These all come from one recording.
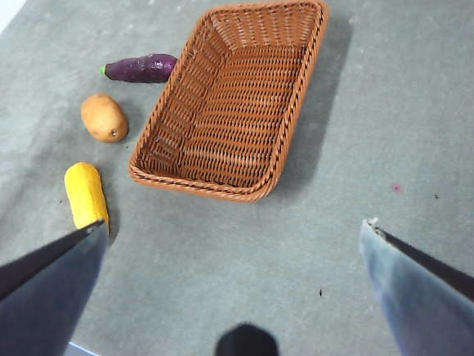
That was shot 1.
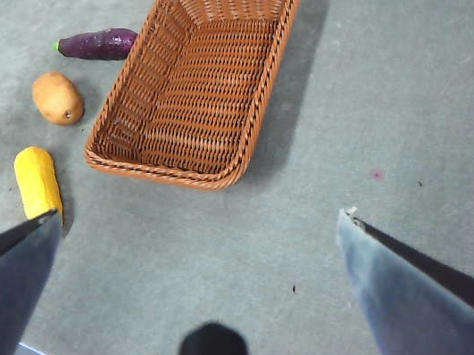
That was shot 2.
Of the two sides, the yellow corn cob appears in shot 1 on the left.
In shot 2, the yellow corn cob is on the left.
